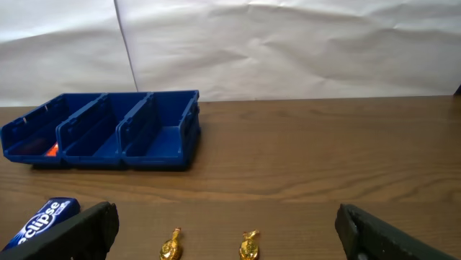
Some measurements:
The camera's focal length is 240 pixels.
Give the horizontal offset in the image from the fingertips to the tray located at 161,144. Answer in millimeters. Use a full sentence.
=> Measured left/right from the fingertips, the tray located at 161,144 sits 135 mm left.
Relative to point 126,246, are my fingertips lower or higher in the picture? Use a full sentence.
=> The fingertips are higher in the picture.
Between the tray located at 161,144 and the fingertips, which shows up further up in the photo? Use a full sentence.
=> The tray located at 161,144 is further up in the photo.
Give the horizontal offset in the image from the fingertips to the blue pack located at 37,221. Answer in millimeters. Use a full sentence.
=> Measured left/right from the fingertips, the blue pack located at 37,221 sits 229 mm left.
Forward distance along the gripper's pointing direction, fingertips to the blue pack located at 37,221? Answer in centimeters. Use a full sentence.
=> To be level with the blue pack located at 37,221, the gripper must still advance 11.6 cm.
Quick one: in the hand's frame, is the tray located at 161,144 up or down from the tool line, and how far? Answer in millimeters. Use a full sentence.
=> In the gripper frame, the vertical correction needed to align with the tray located at 161,144 is 160 mm down.
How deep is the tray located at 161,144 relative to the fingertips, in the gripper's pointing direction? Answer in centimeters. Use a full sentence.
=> In the gripper's forward direction, the gap from the tips to the tray located at 161,144 measures 30.9 cm.
